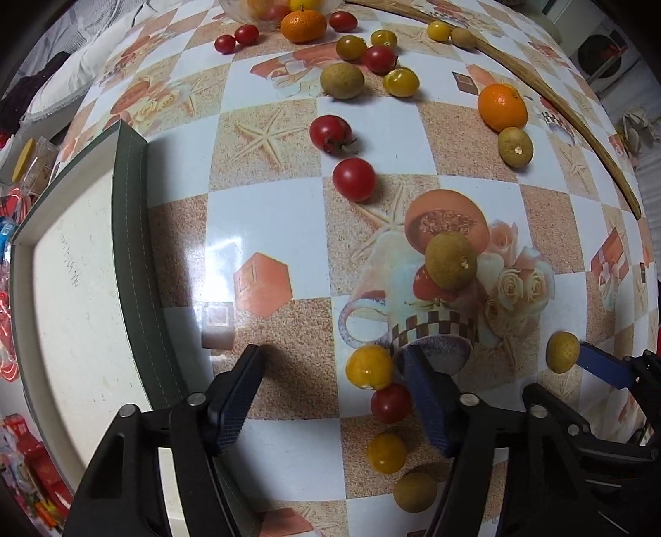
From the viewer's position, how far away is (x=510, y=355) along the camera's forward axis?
0.399 ft

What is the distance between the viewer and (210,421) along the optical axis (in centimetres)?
6.5

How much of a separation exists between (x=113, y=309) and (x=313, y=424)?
0.466 feet

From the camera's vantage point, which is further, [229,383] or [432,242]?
[432,242]

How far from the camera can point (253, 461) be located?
0.117 meters

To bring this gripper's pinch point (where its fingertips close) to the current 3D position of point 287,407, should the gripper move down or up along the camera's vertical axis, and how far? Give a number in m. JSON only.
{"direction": "down", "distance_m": 0.031}

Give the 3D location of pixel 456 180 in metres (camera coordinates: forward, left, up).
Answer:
(0.130, -0.073, 0.060)

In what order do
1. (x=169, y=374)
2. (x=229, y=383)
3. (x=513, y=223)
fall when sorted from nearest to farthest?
1. (x=229, y=383)
2. (x=169, y=374)
3. (x=513, y=223)

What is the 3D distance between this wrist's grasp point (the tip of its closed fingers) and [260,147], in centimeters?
12.1

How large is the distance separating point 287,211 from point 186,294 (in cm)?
7.2

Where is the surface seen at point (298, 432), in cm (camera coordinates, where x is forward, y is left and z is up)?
(11.9, 1.9, -8.0)

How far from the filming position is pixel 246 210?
128 millimetres

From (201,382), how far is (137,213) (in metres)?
0.105

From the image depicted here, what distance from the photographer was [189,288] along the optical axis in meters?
0.124

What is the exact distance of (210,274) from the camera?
4.92 inches

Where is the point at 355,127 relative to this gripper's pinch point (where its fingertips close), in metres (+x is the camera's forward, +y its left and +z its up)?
(0.002, -0.014, 0.127)

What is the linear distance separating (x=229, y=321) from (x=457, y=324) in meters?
0.119

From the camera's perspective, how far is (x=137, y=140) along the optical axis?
0.114m

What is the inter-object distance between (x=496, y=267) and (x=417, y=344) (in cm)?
6.6

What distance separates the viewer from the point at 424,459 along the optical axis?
11.7 centimetres

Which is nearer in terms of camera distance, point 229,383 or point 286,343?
point 229,383

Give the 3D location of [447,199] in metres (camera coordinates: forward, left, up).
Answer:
(0.128, -0.065, 0.047)

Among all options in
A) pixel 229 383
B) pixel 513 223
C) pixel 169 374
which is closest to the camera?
pixel 229 383

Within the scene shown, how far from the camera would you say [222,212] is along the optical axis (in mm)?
128

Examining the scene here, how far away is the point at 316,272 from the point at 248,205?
0.172ft

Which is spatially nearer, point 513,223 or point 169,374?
point 169,374

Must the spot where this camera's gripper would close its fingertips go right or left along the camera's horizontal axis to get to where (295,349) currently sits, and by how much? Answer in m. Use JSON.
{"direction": "left", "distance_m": 0.018}
